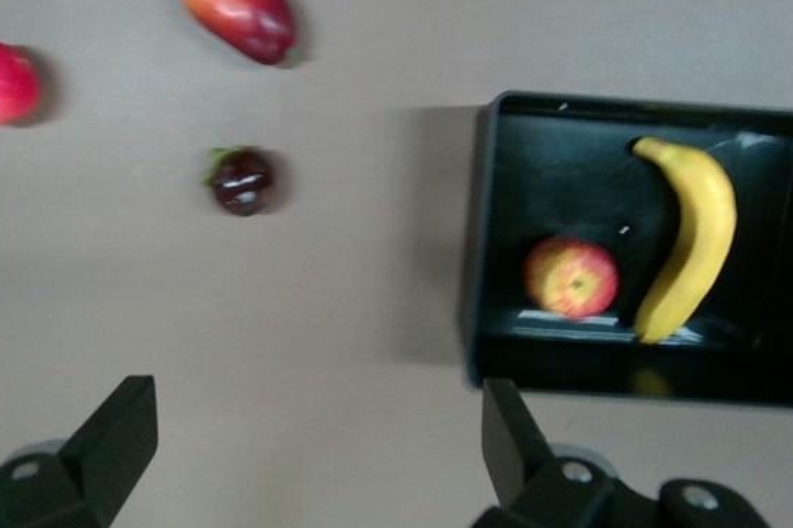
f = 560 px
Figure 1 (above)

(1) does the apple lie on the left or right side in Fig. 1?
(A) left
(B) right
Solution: B
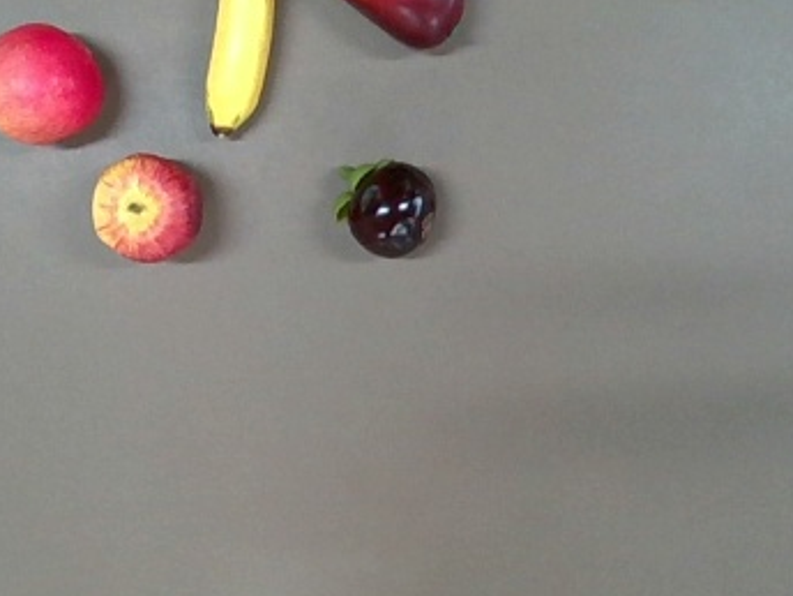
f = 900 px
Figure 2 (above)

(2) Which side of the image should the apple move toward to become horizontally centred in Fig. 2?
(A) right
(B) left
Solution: A
